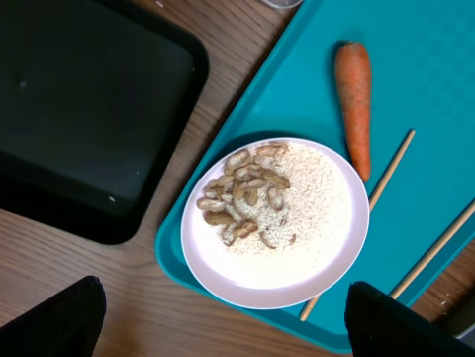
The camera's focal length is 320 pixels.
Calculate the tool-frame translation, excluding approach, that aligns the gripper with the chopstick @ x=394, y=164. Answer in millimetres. In the gripper's frame, pointing the fingers straight at the chopstick @ x=394, y=164 calls for a shift of 168 mm right and 55 mm down.
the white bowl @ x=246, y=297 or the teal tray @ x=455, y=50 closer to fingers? It's the white bowl.
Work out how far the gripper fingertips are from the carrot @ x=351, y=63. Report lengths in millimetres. It measures 235 mm.
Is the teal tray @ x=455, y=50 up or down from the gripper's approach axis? In the end effector's frame, pointing straight at the teal tray @ x=455, y=50 requires the gripper to move up.
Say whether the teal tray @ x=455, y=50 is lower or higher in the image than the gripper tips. In the image, the teal tray @ x=455, y=50 appears higher than the gripper tips.
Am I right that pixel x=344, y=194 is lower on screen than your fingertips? No.
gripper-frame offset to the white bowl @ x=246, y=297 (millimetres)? The hand-frame displacement from the fingertips to the white bowl @ x=246, y=297 is 22 mm right, 189 mm down and 180 mm forward.
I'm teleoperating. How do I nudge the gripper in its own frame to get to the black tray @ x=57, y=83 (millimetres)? Looks like 139 mm left, 27 mm up and 200 mm forward.
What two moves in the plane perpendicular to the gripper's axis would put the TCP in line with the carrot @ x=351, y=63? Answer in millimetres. The in-plane displacement from the gripper axis to the carrot @ x=351, y=63 amounts to 103 mm right and 41 mm up.
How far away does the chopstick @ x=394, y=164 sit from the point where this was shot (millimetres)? I'd estimate 320 mm.
